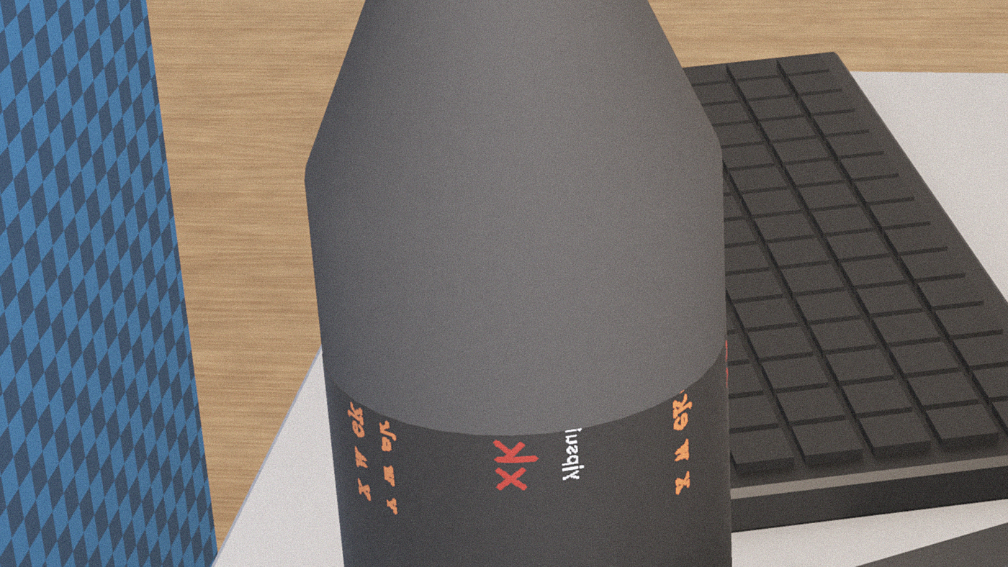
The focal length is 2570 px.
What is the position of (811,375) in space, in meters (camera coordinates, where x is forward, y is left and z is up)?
(0.735, -0.088, -0.026)

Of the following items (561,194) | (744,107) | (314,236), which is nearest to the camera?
(561,194)

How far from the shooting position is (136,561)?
1.04 metres

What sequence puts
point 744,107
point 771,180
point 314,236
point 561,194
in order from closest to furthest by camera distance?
point 561,194 → point 314,236 → point 771,180 → point 744,107

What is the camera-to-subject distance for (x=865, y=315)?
772mm

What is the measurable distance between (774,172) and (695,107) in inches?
16.02

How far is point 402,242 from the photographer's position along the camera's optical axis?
438mm

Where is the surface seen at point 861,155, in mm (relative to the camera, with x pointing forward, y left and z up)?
(871, -121, 44)

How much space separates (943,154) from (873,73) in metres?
0.08

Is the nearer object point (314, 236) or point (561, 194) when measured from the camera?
point (561, 194)

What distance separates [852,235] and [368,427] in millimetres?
378

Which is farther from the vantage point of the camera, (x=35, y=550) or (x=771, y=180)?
(x=35, y=550)

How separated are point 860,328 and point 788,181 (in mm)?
113

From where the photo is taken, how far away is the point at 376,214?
1.448 ft

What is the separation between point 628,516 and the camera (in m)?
0.46

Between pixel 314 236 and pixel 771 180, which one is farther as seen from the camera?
pixel 771 180

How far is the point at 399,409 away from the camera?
1.495 ft

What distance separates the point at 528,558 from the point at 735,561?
22.9 centimetres

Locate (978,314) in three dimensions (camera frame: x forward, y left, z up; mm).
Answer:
(762, -141, -9)

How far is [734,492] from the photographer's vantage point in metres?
0.69

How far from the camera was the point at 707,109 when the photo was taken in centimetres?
91.2

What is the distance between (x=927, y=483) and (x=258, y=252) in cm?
207.2

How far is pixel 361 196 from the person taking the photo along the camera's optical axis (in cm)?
44.4
